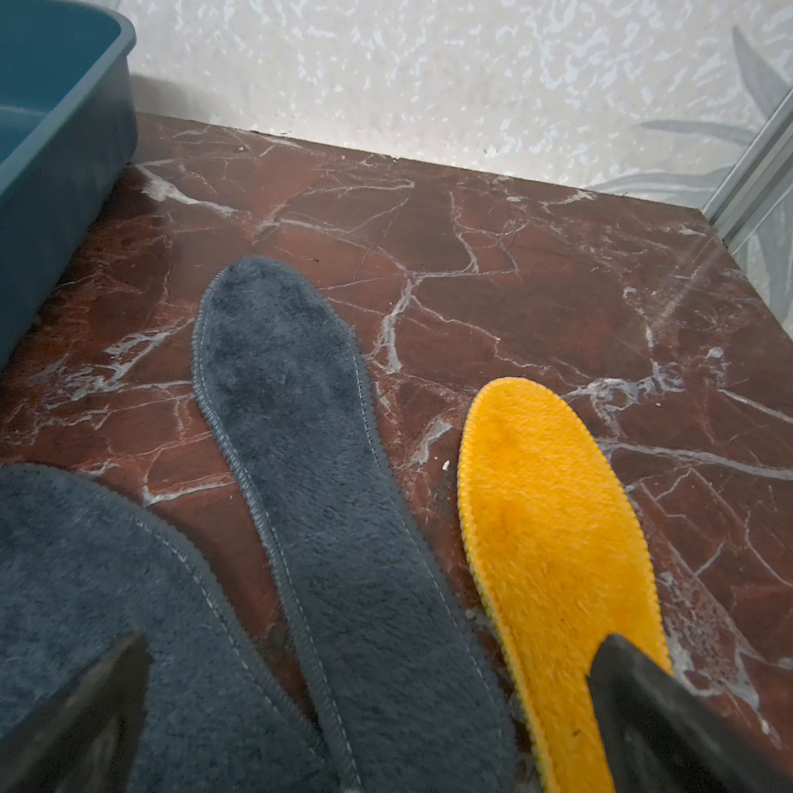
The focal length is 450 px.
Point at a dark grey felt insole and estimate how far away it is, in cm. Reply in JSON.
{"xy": [406, 692], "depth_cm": 14.9}
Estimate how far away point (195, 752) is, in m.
0.13
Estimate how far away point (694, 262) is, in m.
0.35
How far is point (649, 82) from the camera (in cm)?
35.9
